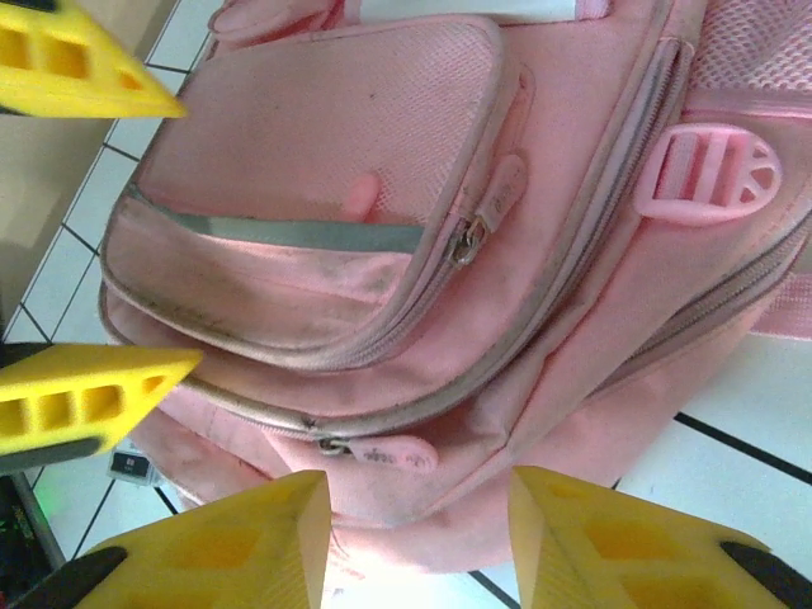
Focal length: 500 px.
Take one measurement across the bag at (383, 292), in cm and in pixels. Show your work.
Actual span ≈ 26.8 cm
Endpoints: (102, 292), (778, 292)
Span in the image = 778 − 102 = 676 px
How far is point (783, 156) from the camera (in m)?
0.15
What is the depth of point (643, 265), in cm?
15.8
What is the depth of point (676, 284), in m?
0.15
